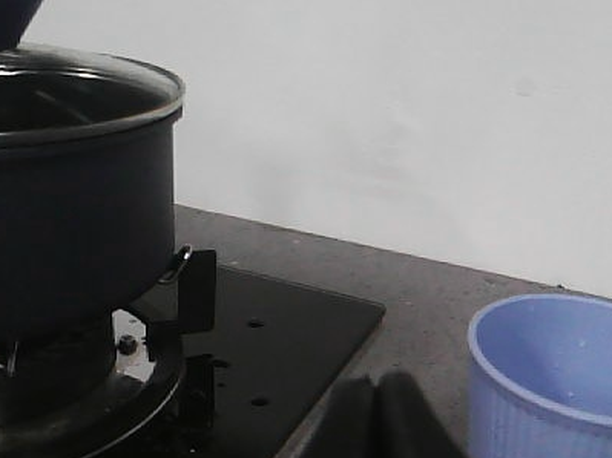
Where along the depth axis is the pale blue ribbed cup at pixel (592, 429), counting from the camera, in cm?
21.6 centimetres
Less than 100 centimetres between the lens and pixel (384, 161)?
Yes
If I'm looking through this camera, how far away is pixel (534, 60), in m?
0.504 metres
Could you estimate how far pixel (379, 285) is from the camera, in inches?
20.5 inches
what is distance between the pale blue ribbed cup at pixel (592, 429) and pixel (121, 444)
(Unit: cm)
21.7 centimetres
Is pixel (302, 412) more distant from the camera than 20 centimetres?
Yes
